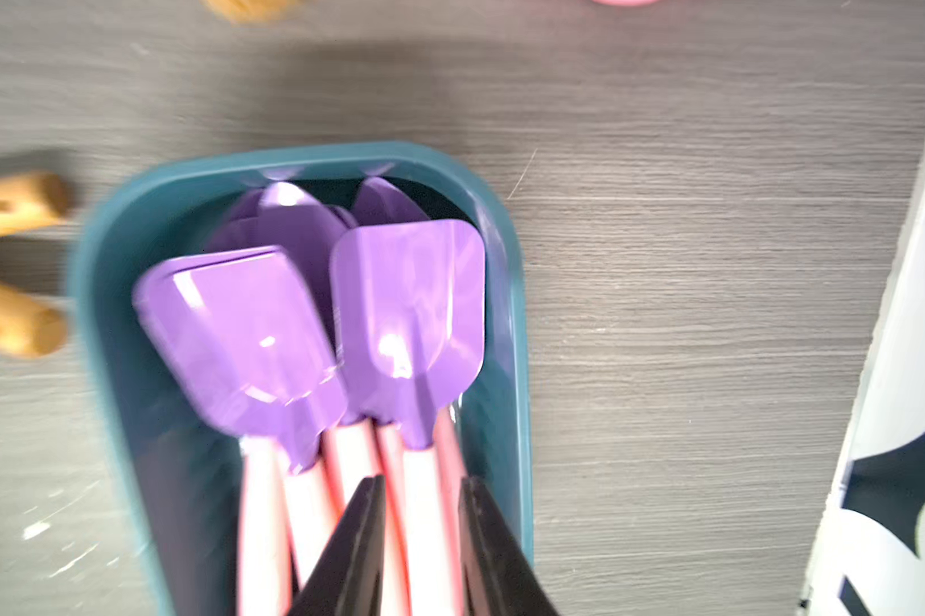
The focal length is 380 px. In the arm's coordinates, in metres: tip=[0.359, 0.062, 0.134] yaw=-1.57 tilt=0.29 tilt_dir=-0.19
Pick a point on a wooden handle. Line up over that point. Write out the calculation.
Wooden handle: at (0, 207)
Spot straight below the gripper: (423, 361)
Offset right in the picture ≈ -0.187 m
Offset up in the picture ≈ 0.064 m
Picture right, in the arm's axes = (cos(yaw), sin(yaw)) = (cos(-1.57), sin(-1.57)) = (0.001, -1.000)
Picture up, in the arm's axes = (-sin(yaw), cos(yaw)) = (1.000, 0.001)
Move = offset right * picture right + offset up * picture up = -0.187 * (0.001, -1.000) + 0.064 * (1.000, 0.001) = (0.064, 0.187) m
Goal = tip + move = (0.359, 0.062) + (0.064, 0.187) = (0.423, 0.249) m
Distance to move = sqrt(0.064^2 + 0.187^2) = 0.198 m
Lined up before the move (within 0.02 m)? 0.198 >= 0.02, so no
